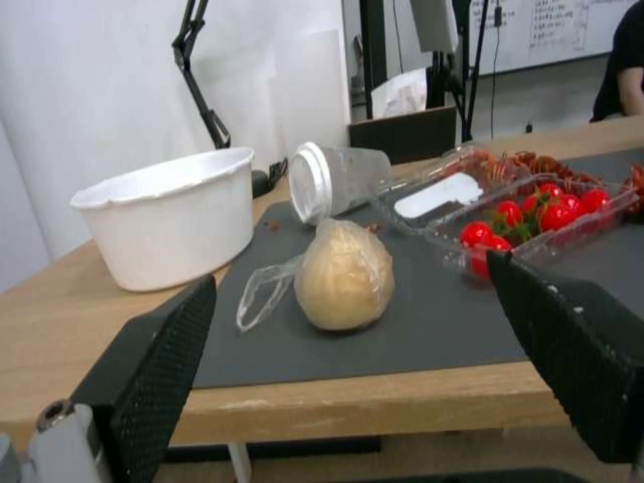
| the surface at (x=333, y=367) distance to camera | 23.7 centimeters |
| camera-to-surface at (x=300, y=190) distance | 46.3 centimeters |
| the surface at (x=485, y=70) ↔ the surface at (x=333, y=367) distance | 258.3 centimeters |
| closer to viewer the surface at (x=425, y=130) vs the surface at (x=418, y=451) | The surface at (x=425, y=130) |
| the surface at (x=397, y=269) camera distance | 33.6 centimeters |
| camera range gap the surface at (x=485, y=70) over the surface at (x=100, y=127) | 147.5 centimeters |
